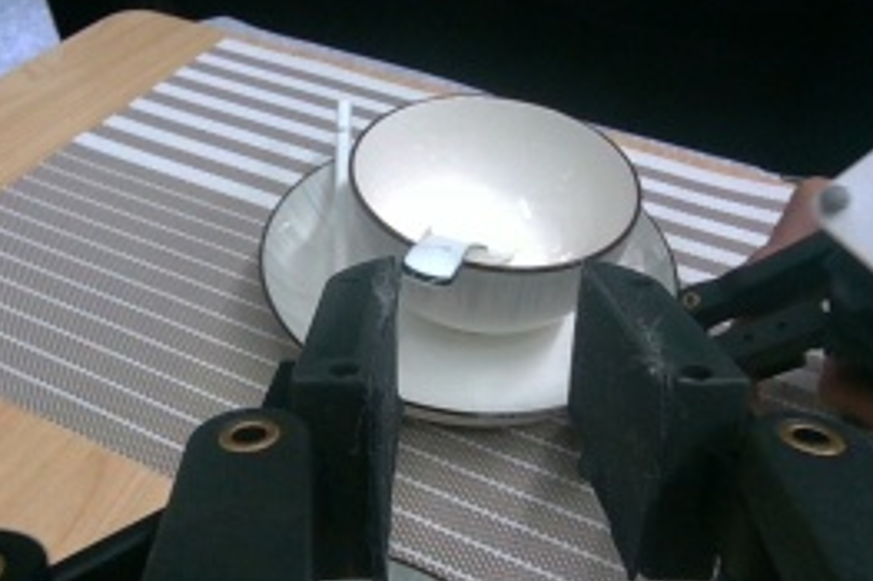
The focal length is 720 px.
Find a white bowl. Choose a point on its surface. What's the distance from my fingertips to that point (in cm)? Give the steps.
Where the fingertips would meet: pixel (486, 313), depth ≈ 11.2 cm
White bowl: pixel (476, 170), depth ≈ 32.5 cm
Ahead = object depth − fingertip depth = 32.5 − 11.2 = 21.3 cm
Right of the fingertips ≈ 1.5 cm
Down from the fingertips ≈ -6.0 cm
Straight-line distance = √(ahead² + right² + down²) = √(21.3² + 1.5² + (-6.0)²) = 22.2 cm
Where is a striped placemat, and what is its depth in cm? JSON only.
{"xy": [81, 297], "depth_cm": 32.5}
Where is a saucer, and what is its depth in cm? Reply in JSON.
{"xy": [476, 380], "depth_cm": 29.2}
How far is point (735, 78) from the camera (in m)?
1.15
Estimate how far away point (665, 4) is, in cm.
112.6
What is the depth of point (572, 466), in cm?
27.6
